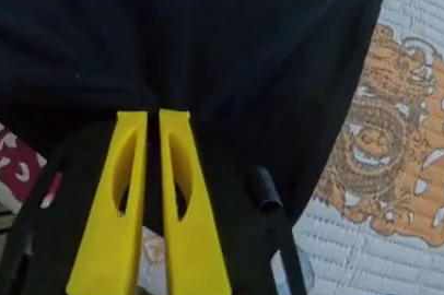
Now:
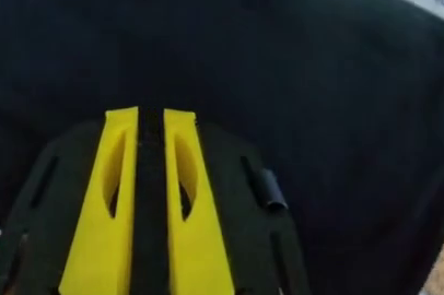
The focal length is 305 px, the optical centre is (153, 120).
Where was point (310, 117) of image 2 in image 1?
out of view
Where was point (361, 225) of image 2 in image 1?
[289, 9]
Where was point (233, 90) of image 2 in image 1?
out of view
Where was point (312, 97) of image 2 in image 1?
out of view
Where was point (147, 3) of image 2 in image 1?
out of view
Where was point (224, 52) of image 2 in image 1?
out of view
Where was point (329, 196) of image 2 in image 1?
out of view
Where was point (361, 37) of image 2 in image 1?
out of view
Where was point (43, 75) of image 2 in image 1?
out of view
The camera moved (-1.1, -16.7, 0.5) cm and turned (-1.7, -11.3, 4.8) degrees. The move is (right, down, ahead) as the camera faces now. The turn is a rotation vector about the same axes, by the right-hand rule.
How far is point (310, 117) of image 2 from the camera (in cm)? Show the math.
Match in image 1: out of view, so can't triangulate
Depth ≈ 19.7 cm
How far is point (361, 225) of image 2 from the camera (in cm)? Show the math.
Match in image 1: (289, 9)
Lens distortion: too large to triangulate
Depth ≈ 17.1 cm
